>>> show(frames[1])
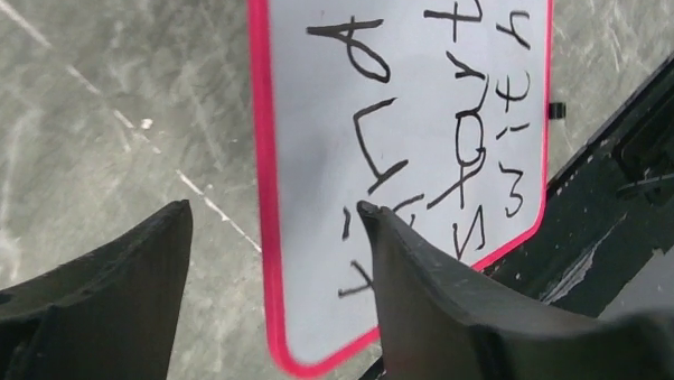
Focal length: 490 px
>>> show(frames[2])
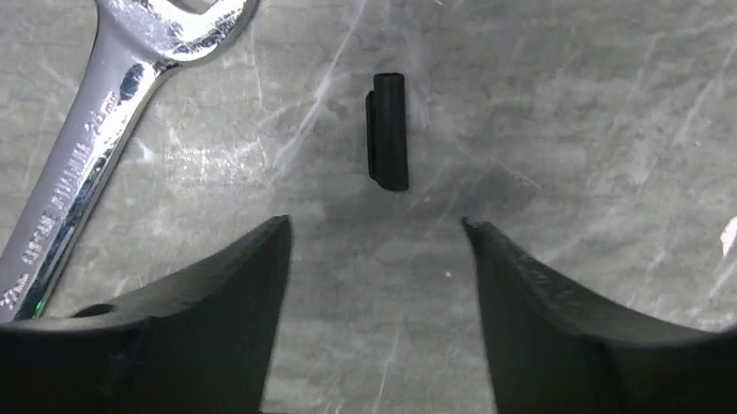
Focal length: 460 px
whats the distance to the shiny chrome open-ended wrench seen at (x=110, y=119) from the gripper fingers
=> I'd put it at 99 millimeters.
